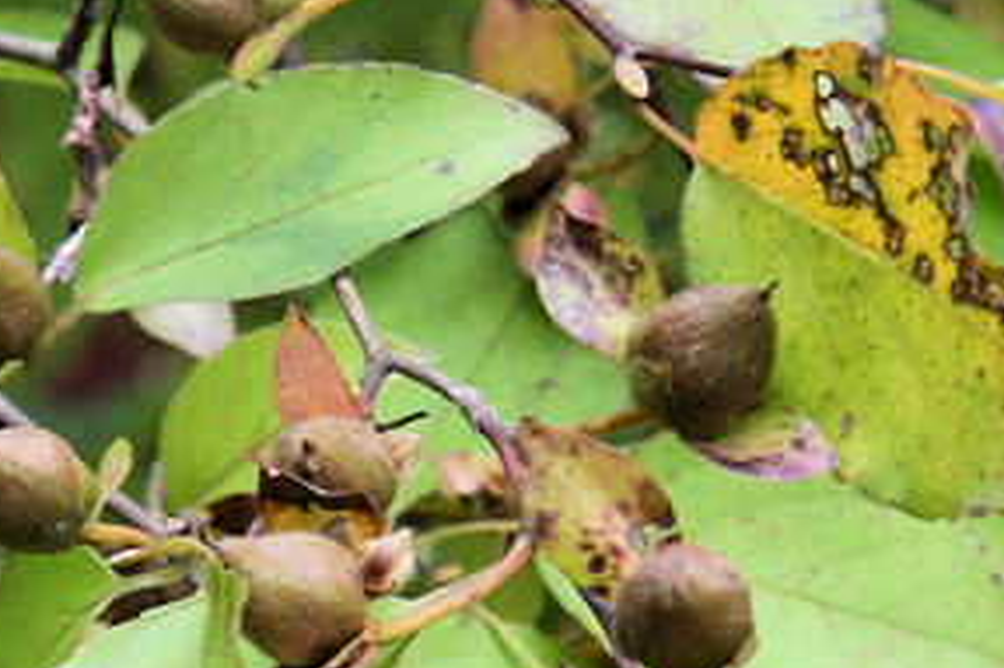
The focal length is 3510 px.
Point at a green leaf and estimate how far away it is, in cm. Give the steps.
Pixel: (295, 180)
Edges: (82, 253), (533, 110)
Apparent span = √((533 - 82)² + (253 - 110)²) = 473 px
Physical span ≈ 5.4 cm
Distance = focal length · physical span / apparent span = 3510 · 5.4 / 473 = 40.1 cm
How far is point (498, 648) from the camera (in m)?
0.445
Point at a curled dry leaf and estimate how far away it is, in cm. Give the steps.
Pixel: (589, 505)
Edges: (522, 421), (634, 564)
Apparent span = √((634 - 522)² + (564 - 421)²) = 182 px
Physical span ≈ 1.9 cm
Distance = focal length · physical span / apparent span = 3510 · 1.9 / 182 = 36.6 cm
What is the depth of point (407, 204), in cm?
39.0
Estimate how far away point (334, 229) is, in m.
0.394
